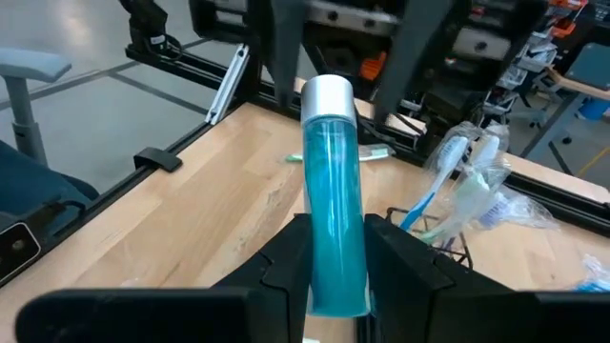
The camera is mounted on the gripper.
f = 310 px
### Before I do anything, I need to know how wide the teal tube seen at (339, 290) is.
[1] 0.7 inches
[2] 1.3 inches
[1]

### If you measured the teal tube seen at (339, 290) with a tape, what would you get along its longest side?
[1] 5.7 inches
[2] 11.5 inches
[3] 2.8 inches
[3]

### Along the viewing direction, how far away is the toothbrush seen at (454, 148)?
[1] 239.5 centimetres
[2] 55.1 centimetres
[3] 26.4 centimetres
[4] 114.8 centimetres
[3]

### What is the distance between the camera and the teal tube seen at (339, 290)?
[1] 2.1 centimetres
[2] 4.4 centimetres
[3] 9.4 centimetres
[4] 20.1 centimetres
[3]

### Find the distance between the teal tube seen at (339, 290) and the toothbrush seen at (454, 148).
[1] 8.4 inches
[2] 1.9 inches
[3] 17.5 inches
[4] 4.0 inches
[1]

